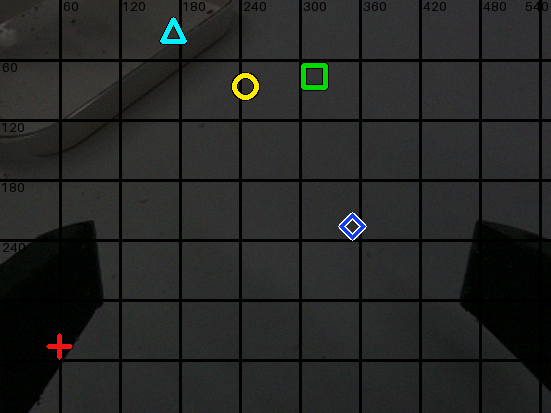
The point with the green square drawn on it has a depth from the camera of 7 inches.
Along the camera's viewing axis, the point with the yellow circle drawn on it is 7 inches out.
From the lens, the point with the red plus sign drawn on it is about 3 inches away.
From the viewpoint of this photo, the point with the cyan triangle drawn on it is 8 inches away.
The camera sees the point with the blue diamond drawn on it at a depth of 5 inches.
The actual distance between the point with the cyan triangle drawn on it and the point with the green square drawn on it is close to 3 inches.
